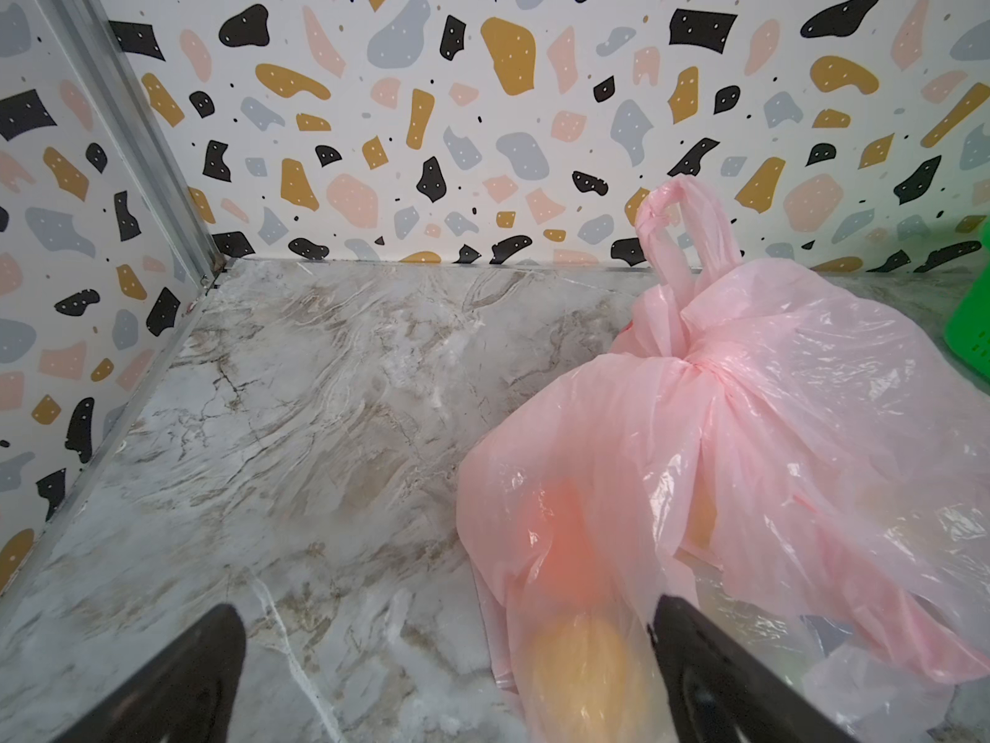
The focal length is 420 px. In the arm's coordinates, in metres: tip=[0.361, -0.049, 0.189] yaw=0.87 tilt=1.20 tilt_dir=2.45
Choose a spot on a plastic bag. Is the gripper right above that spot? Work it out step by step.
Plastic bag: at (773, 444)
Going straight down, the gripper lands at: (455, 716)
Gap right in the image: about 0.124 m
Gap up in the image: about 0.065 m
Image right, in the arm's axes = (cos(yaw), sin(yaw)) = (cos(0.87), sin(0.87)) = (0.645, 0.764)
Image up, in the arm's axes = (-sin(yaw), cos(yaw)) = (-0.764, 0.645)
Move = gap right * image right + gap up * image up = 0.124 * (0.645, 0.764) + 0.065 * (-0.764, 0.645) = (0.030, 0.137) m
New position = tip + move = (0.361, -0.049) + (0.030, 0.137) = (0.391, 0.088) m
Length of the move = sqrt(0.030^2 + 0.137^2) = 0.140 m
Lined up (within 0.02 m)? 0.140 >= 0.02, so no
